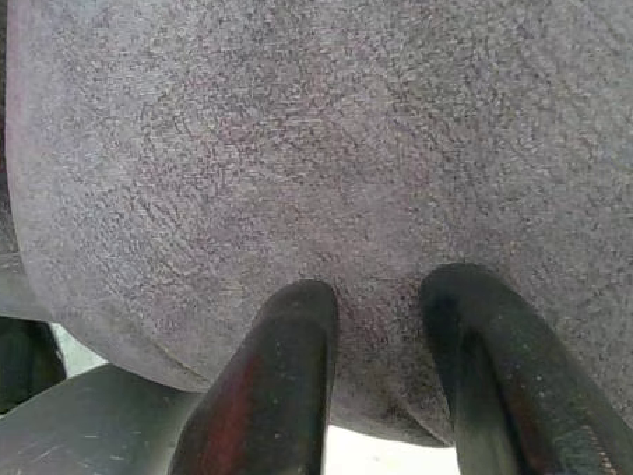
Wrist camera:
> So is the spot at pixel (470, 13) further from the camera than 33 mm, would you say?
Yes.
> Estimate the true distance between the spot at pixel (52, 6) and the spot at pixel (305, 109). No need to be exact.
58 mm.
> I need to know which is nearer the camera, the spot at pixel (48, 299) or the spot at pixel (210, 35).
The spot at pixel (210, 35).
